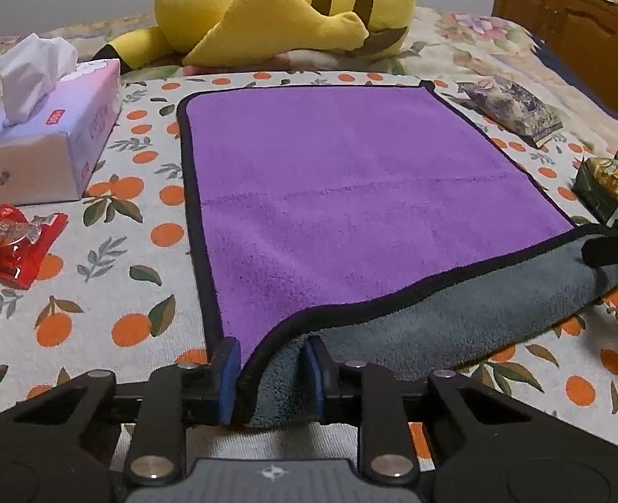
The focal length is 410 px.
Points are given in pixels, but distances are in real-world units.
Could you work out the distance between the spot at (x=19, y=467) and the spot at (x=590, y=363)?
Answer: 26.5 centimetres
Guess how far the spot at (x=461, y=101) is from the lens.
Answer: 46.1 centimetres
For this photo, is the spot at (x=388, y=81) or the spot at (x=323, y=395) closer to the camera?
Answer: the spot at (x=323, y=395)
I'm trying to tell which is farther from the camera, the spot at (x=590, y=363) or the spot at (x=19, y=467).
Answer: the spot at (x=590, y=363)
Give me the direct distance from the spot at (x=34, y=142) to the spot at (x=388, y=143).
Answer: 27.8 centimetres
Looking at this photo, what's the depth of the spot at (x=388, y=143)?
Answer: 34.1 centimetres
distance from camera to the spot at (x=34, y=142)?
Answer: 21.4 centimetres
